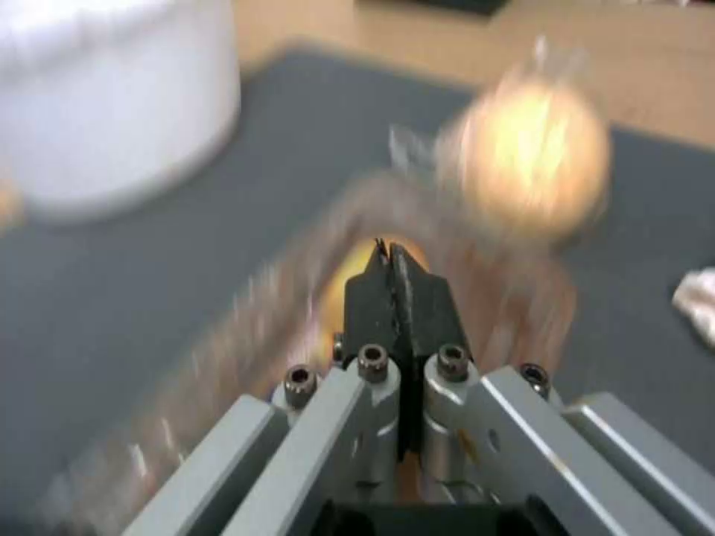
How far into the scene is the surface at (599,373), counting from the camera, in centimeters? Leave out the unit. 15.2
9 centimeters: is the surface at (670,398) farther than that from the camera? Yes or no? Yes.
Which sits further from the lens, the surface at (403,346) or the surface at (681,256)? surface at (681,256)
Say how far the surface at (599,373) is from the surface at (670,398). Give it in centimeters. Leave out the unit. 2.5
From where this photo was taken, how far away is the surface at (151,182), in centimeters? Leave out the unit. 27.0
